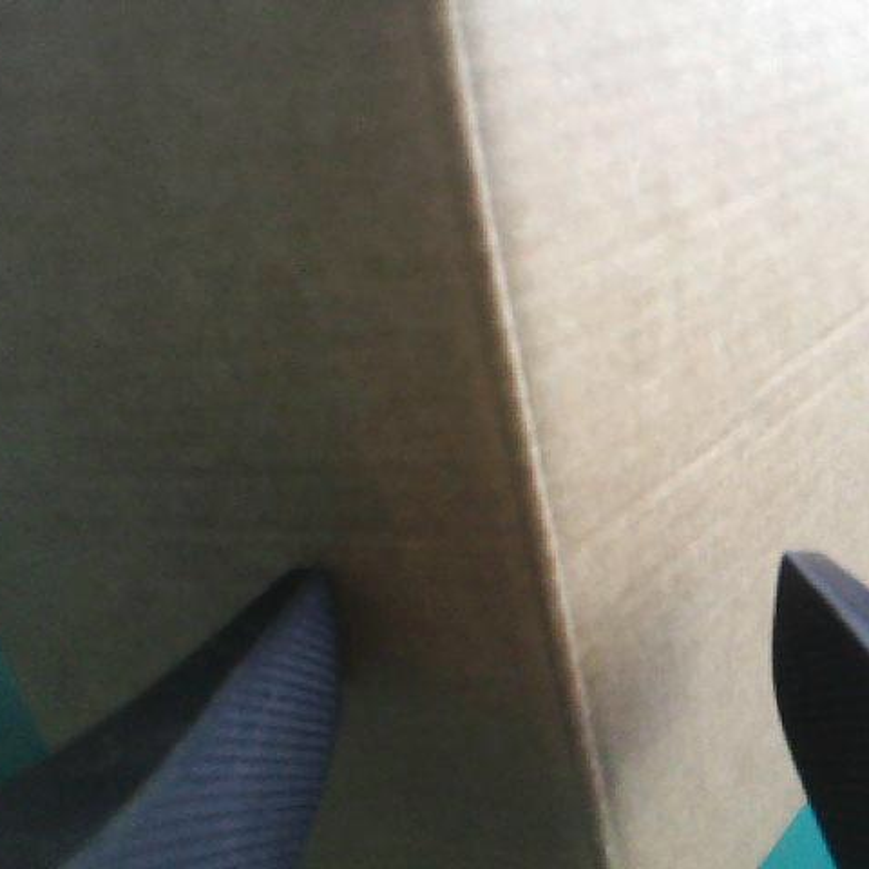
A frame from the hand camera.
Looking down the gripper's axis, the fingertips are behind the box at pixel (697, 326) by 2.4 centimetres.
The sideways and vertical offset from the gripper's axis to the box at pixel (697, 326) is 2.1 centimetres right and 3.5 centimetres up.
